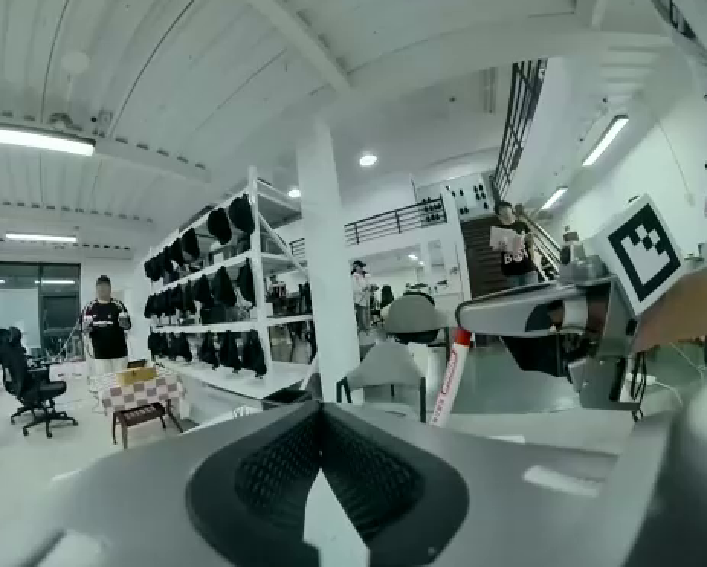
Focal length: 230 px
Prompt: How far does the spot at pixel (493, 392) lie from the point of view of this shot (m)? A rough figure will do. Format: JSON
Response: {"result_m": 1.6}

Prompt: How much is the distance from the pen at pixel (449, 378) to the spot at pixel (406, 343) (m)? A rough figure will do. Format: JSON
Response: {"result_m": 1.7}

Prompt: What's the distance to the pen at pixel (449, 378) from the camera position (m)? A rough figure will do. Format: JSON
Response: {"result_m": 0.2}

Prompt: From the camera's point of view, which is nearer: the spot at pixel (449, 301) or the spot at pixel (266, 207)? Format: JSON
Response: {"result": "spot at pixel (266, 207)"}

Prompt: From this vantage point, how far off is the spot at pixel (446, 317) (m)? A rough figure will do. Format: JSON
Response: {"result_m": 1.7}

